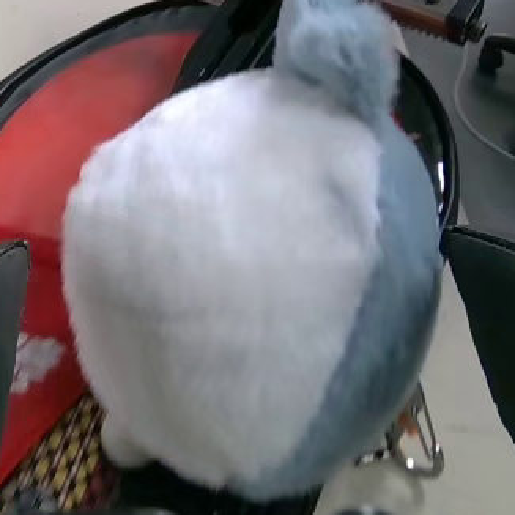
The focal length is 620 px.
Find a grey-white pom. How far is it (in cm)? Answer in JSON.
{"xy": [249, 277], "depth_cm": 7.9}
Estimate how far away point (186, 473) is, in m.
0.09
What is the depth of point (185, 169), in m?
0.09
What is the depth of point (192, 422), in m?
0.09
